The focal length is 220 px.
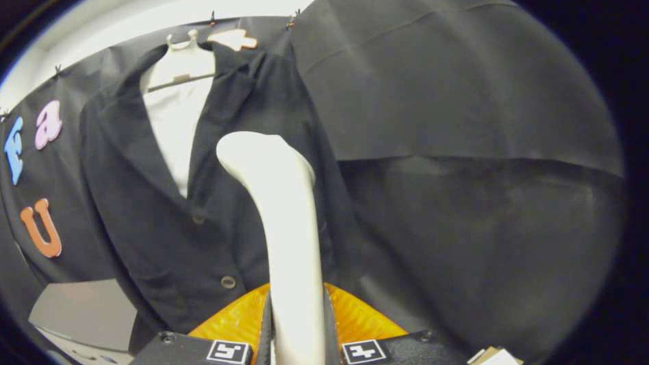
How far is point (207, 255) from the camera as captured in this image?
0.904ft

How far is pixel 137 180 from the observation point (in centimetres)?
22.4

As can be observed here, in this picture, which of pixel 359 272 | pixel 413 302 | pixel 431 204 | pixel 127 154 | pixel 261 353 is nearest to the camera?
pixel 261 353

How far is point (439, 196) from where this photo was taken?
1.504 feet

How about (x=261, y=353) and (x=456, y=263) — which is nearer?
(x=261, y=353)

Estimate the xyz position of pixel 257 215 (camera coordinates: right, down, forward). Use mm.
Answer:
(-100, 55, 313)

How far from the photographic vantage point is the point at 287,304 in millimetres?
97

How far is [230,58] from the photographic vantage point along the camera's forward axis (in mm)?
287

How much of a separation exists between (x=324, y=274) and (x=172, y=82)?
1.528 feet

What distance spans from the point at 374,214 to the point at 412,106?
15.32 inches

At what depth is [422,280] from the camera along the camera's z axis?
1.876 ft

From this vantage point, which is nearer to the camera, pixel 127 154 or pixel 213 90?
pixel 127 154

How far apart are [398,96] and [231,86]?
375 mm

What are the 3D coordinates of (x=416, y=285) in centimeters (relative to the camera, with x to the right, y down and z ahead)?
(31.5, 37.8, 60.4)

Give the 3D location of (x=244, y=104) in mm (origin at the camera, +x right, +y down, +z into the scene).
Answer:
(-119, -141, 306)

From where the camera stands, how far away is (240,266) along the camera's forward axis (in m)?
0.296

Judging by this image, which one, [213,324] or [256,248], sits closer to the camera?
[213,324]

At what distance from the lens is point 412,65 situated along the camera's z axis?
0.411 m

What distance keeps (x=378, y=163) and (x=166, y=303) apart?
61.2cm

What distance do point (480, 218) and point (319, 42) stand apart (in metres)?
0.791

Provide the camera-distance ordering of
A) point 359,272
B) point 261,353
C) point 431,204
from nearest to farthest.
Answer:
point 261,353
point 359,272
point 431,204

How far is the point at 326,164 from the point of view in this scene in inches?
15.51

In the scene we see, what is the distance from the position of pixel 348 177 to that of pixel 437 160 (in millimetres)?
342
